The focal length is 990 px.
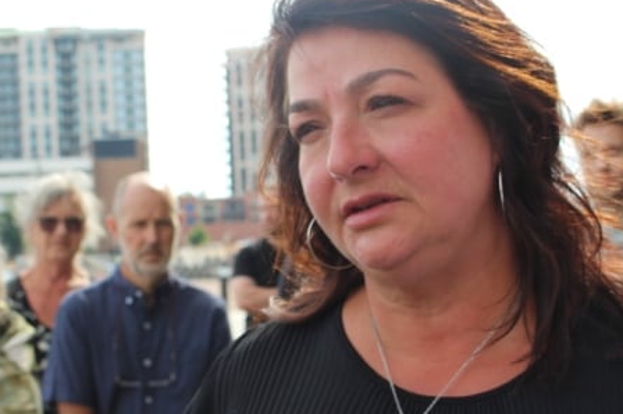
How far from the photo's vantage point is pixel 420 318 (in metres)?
1.92

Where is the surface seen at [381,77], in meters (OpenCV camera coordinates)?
(0.13, -0.23, 1.79)

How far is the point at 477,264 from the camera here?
1.92m

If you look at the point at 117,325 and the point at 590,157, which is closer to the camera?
the point at 590,157

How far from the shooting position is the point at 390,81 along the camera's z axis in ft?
5.86

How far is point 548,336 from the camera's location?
6.02ft

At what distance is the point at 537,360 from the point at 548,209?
349 mm

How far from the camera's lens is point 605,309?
6.29 ft

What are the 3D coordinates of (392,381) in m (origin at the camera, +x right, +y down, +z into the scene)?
(0.15, 0.33, 1.87)

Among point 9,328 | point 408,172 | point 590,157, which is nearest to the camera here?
point 408,172

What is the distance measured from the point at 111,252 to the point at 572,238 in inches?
275

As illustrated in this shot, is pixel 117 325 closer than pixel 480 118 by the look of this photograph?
No

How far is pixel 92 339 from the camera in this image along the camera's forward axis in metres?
4.24

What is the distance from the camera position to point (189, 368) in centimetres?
427

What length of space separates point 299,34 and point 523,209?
1.84ft

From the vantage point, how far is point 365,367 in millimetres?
1912

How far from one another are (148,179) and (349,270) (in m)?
2.91

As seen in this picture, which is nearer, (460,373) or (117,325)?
(460,373)

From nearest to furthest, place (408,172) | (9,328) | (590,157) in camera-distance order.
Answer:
(408,172), (590,157), (9,328)

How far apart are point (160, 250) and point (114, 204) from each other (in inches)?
22.7

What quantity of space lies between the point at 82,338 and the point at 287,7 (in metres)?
2.67

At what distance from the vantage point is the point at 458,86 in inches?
73.1

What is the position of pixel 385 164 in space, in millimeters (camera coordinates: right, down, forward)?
(132, -75, 1770)
